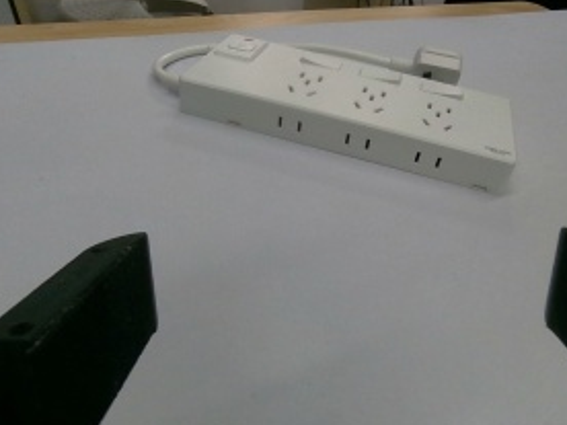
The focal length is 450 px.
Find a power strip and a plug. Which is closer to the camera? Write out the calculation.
Power strip: pixel (352, 111), depth ≈ 27.5 cm
Plug: pixel (438, 64), depth ≈ 32.9 cm
Depths: 27.5 < 32.9
Closer: power strip
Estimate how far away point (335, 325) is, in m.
0.19
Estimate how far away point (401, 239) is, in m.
0.23
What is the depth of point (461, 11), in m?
0.60
